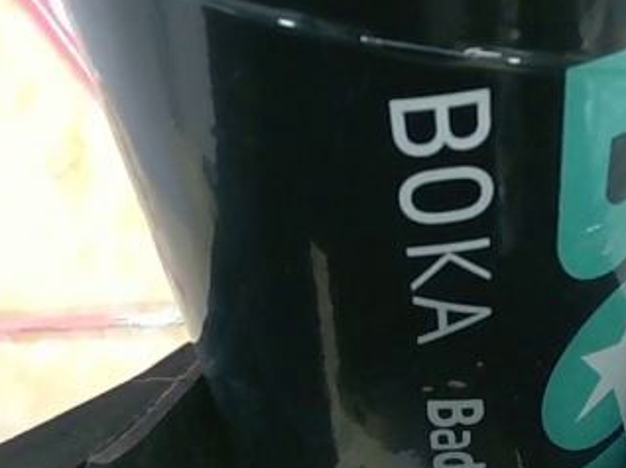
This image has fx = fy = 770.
How much distance separates the camera from the spot at pixel (219, 441) in meters?
The spot at pixel (219, 441) sits about 0.123 m away.

Is the spot at pixel (189, 191) farther from the camera than the spot at pixel (16, 286), or is it the other way around?
The spot at pixel (16, 286), it's more distant.

How far into the scene is the spot at pixel (256, 347), counting from the camera in meters?
Roughly 0.088 m from the viewpoint.

